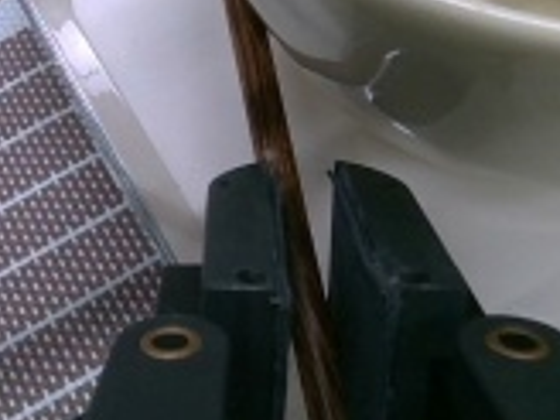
**Question:** How far away does the square white plate @ column 155, row 15 sit from the point where this was shot in centimetres?
**Answer:** 15

**Question:** Is the distance from the camera to the spot at pixel column 52, row 203 greater than the distance to the dark wooden chopstick @ column 278, row 138? Answer yes or no.
**Answer:** yes

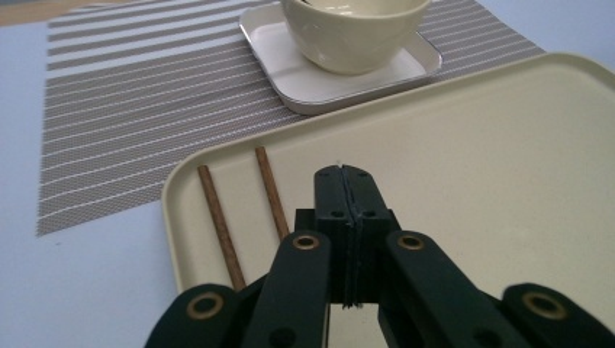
**Question:** How far away does the chopsticks @ column 270, row 192 sit from the point where this was shot in centimetres?
**Answer:** 19

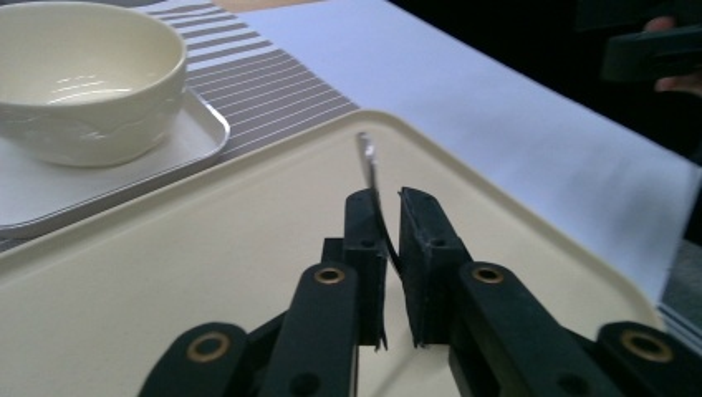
**Question:** How far away does the spot at pixel column 462, row 139 sit from the point where this was shot in centimetres?
**Answer:** 34

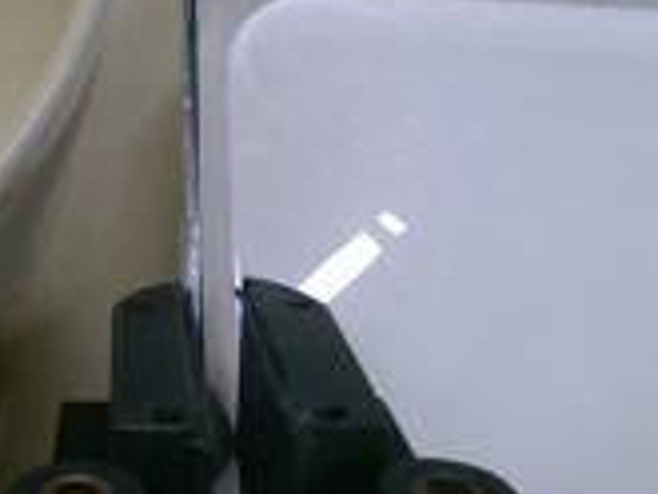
**Question:** How far away does the white square plate @ column 596, row 264 sit from the point where this was shot in centimetres?
**Answer:** 14

